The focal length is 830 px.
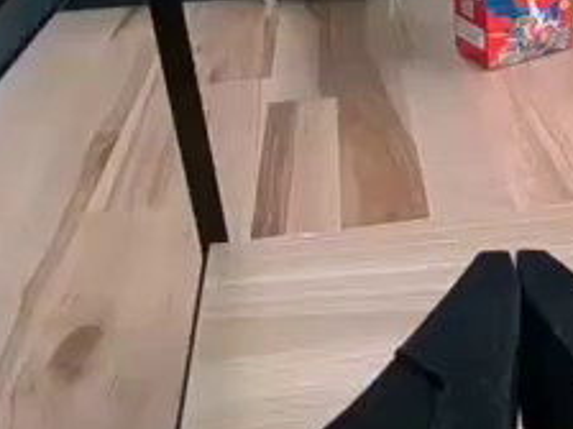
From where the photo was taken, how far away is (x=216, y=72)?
600mm

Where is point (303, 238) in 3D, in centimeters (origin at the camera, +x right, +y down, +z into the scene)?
(0.8, 0.9, 33.4)

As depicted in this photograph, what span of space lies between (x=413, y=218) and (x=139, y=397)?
0.155m

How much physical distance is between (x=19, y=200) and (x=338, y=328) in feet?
0.845

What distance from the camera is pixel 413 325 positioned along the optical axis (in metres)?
0.281

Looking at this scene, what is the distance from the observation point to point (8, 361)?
0.371 metres

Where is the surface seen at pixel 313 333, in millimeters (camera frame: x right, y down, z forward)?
(10, 40, 287)

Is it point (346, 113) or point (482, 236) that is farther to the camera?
point (346, 113)

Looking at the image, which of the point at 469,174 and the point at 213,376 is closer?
the point at 213,376

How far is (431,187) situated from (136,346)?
0.549 feet

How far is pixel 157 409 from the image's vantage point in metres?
0.333

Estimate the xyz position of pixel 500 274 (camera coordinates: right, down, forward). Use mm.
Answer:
(25, 7, 95)

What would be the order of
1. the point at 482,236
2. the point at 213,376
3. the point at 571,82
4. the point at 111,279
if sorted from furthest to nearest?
1. the point at 571,82
2. the point at 111,279
3. the point at 482,236
4. the point at 213,376

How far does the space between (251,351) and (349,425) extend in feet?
0.731

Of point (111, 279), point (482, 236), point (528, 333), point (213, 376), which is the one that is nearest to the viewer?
point (528, 333)

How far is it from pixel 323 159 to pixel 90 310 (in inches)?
6.08

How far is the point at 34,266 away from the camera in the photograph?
0.426 meters

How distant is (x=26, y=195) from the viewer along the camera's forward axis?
484mm

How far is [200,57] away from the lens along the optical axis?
62.7 centimetres

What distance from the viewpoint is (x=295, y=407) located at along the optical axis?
259 mm

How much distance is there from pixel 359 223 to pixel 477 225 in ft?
0.330

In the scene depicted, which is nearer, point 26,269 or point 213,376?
point 213,376

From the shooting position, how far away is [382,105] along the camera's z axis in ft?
1.724
